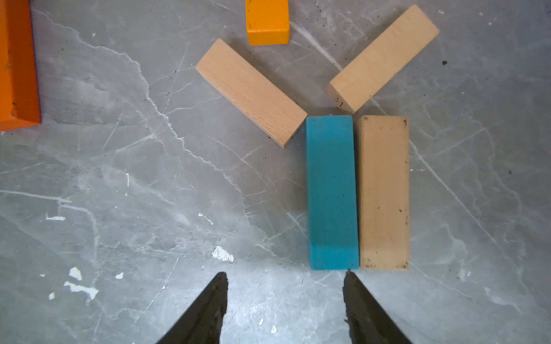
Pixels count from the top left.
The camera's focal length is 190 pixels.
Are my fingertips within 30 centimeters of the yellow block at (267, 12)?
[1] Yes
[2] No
1

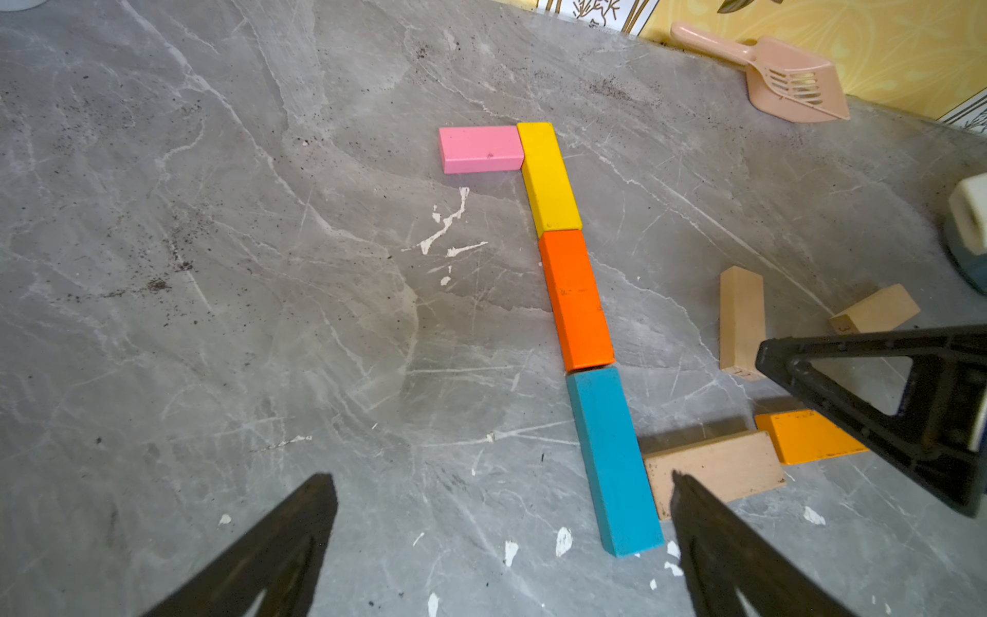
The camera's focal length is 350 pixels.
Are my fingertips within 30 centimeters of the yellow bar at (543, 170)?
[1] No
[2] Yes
2

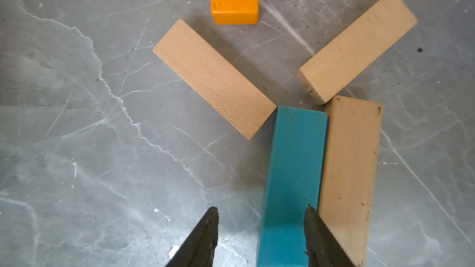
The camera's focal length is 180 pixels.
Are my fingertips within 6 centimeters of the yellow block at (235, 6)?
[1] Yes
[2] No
2

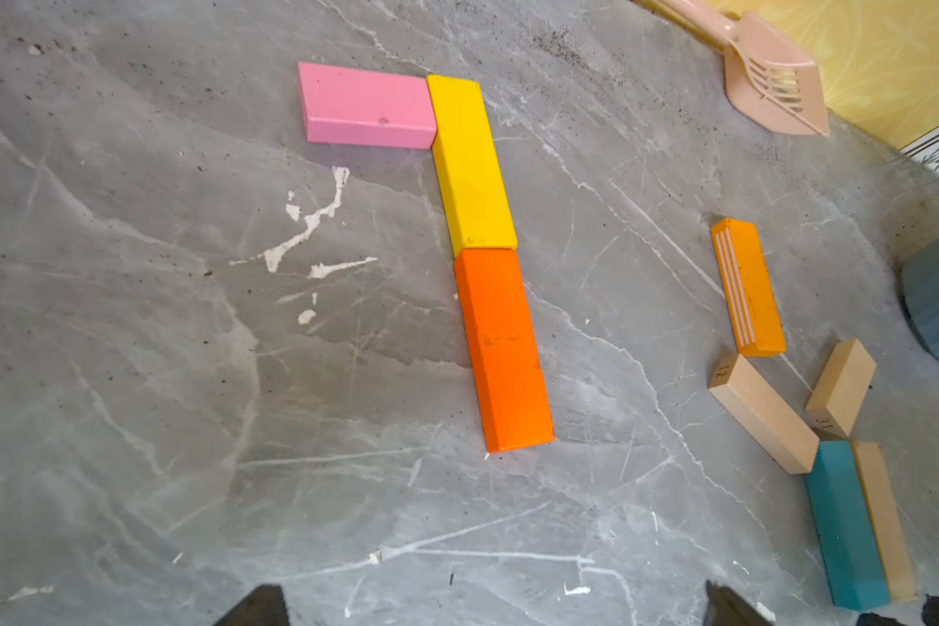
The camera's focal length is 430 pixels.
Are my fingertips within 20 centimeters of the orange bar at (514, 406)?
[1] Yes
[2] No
1

